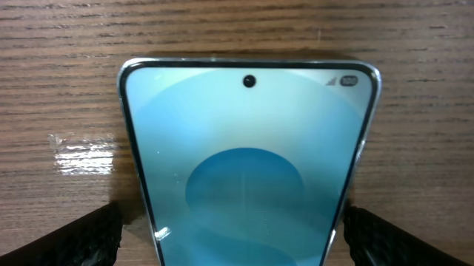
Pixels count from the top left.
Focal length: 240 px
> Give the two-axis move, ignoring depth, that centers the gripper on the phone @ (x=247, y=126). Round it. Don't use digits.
Zero centimetres right / four centimetres up.
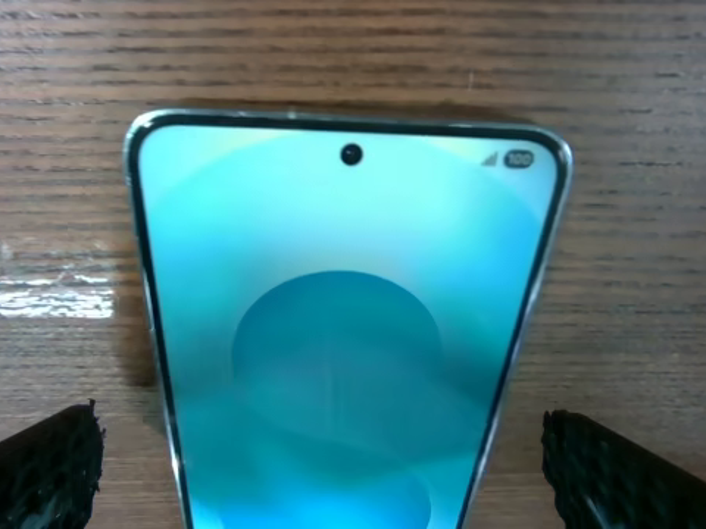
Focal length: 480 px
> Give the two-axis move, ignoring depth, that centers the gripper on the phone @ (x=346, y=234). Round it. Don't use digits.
Zero centimetres right / four centimetres up.
